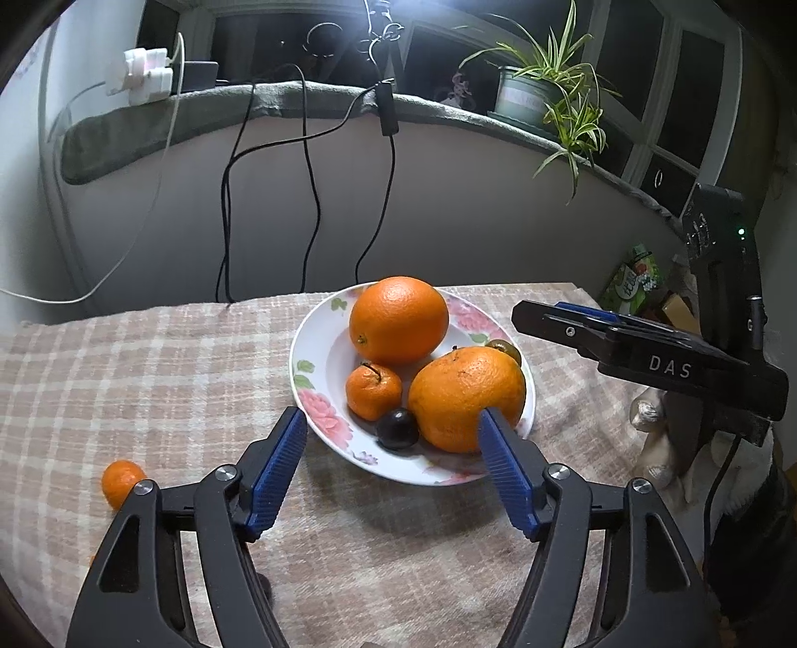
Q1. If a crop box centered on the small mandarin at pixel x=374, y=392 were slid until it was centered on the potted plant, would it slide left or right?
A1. right

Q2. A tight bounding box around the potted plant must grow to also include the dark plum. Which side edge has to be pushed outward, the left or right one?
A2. left

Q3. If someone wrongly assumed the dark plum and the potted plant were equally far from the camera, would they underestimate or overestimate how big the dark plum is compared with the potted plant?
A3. overestimate

